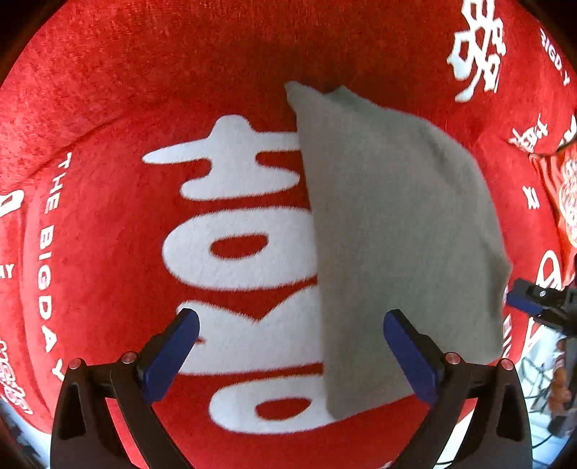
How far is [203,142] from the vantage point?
21.4 cm

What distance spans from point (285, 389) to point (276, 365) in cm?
2.8

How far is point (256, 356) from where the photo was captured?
178 mm

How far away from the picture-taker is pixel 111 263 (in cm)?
17.5

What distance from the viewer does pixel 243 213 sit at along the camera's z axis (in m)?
0.199

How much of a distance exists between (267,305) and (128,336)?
5.81 inches

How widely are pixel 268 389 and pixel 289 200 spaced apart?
0.594 feet

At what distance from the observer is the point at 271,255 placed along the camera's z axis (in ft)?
0.640

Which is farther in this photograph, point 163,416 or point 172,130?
point 172,130

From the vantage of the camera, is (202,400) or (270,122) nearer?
(202,400)

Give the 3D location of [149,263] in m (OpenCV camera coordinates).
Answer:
(-0.134, 0.017, 0.181)

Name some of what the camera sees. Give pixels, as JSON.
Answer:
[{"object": "small grey garment", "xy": [397, 231]}]

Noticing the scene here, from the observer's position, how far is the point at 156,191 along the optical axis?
0.196 metres

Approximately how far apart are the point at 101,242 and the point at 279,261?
198 mm

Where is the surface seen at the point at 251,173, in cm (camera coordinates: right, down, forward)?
(-3.8, -7.0, 21.0)

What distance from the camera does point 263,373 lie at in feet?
0.580

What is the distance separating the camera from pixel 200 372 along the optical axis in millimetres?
168
